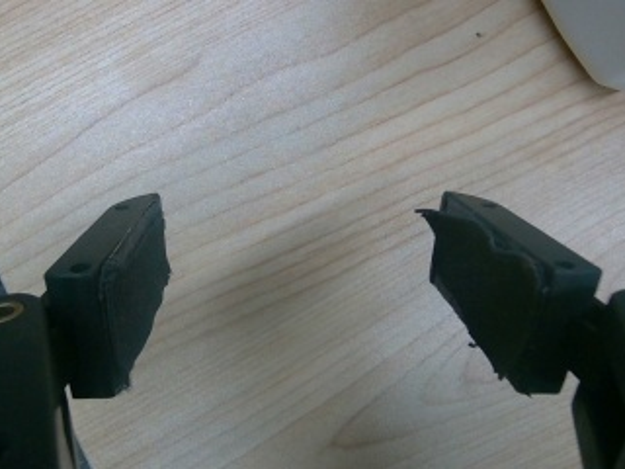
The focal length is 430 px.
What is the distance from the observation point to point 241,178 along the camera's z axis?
137 mm

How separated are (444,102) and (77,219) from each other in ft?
0.415

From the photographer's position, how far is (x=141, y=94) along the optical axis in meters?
0.136

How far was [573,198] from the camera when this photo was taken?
146mm

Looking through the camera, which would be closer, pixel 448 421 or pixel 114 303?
pixel 114 303

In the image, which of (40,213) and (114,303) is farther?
(40,213)

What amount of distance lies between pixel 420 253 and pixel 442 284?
3.5 cm

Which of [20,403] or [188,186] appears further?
[188,186]

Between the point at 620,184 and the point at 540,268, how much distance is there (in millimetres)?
97

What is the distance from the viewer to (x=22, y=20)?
133 mm

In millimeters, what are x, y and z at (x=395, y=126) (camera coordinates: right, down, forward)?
(27, -36, 143)

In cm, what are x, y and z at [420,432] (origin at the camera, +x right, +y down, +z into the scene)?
(3.4, 6.3, 13.7)

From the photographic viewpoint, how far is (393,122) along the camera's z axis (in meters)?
0.143

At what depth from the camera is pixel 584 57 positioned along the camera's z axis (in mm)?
140

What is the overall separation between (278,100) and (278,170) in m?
0.024

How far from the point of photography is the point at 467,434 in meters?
0.138

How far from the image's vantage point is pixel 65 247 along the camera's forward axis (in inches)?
5.12

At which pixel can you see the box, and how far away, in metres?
(620, 38), 0.127 metres
